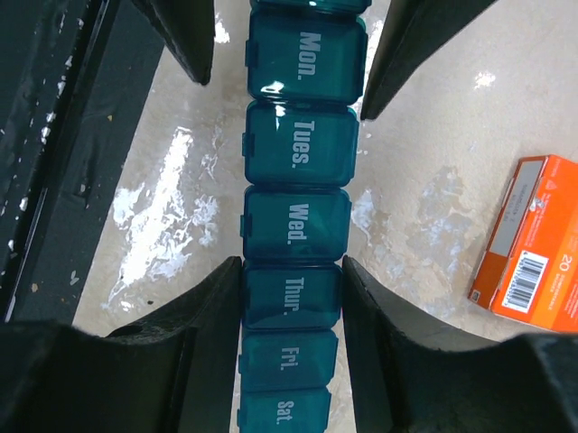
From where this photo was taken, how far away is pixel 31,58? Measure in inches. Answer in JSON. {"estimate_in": 7.3}
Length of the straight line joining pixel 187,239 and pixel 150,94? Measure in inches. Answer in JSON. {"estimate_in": 3.3}
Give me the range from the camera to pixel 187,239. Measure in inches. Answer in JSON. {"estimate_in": 8.2}
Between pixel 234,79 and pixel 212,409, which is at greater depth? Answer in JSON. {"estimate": "pixel 234,79"}
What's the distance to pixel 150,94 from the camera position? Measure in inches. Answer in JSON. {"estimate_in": 7.7}
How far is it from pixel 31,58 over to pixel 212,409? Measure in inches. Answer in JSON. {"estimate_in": 7.9}
